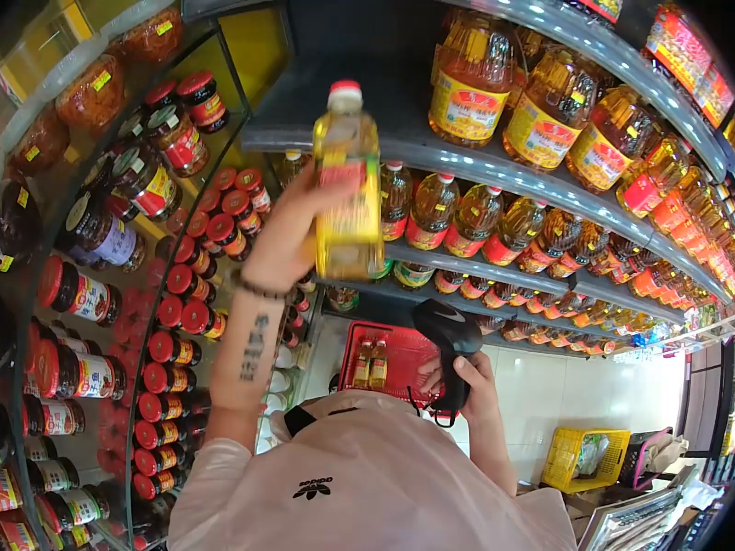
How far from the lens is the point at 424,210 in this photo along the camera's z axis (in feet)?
2.070

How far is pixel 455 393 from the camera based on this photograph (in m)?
0.362

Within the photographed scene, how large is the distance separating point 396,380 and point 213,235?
107.4cm

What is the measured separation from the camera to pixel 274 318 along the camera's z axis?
311 millimetres

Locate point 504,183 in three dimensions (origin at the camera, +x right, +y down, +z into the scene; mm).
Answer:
(283, -191, 512)

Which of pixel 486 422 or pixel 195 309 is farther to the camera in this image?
pixel 195 309

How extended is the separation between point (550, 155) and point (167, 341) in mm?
779

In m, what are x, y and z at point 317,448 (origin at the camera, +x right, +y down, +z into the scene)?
(-0.064, 0.233, 0.324)

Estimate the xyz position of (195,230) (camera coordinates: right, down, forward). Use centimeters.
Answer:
(-38.3, -10.6, 54.4)

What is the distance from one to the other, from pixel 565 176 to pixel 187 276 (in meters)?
0.806

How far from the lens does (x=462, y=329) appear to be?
1.122 feet

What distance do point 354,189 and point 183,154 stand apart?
29.4cm

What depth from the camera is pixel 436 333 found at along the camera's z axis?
354 millimetres

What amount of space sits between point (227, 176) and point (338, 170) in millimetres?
489

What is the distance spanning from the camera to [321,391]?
5.395ft

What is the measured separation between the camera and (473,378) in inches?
13.14

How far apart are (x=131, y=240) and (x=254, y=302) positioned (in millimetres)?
223

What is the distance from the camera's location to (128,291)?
486 mm

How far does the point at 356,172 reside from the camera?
0.790ft
